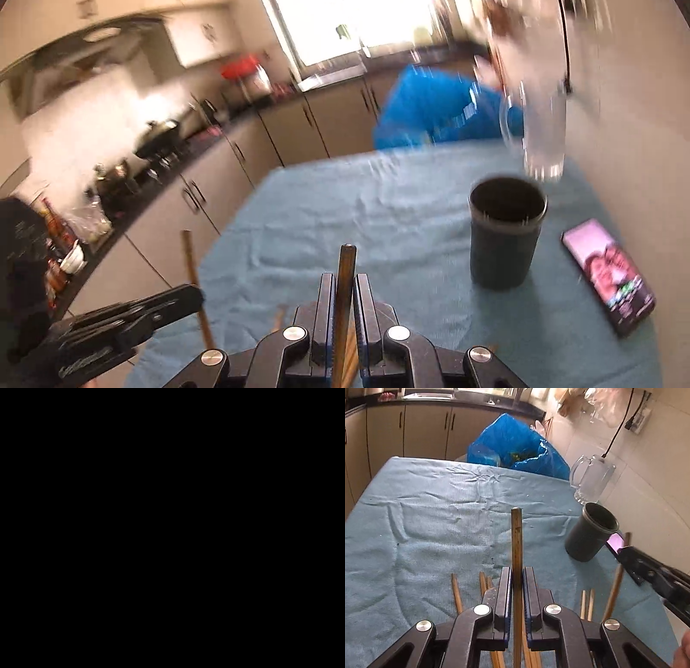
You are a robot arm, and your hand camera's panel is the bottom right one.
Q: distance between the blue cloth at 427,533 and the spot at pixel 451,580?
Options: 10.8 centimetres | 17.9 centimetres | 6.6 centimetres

10.8 centimetres

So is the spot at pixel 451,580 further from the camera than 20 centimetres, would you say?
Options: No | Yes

Yes

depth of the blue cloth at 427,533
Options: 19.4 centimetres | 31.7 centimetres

31.7 centimetres

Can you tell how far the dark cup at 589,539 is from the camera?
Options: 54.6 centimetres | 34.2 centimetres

34.2 centimetres

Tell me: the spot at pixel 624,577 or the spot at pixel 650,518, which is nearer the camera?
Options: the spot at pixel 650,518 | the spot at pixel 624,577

the spot at pixel 624,577

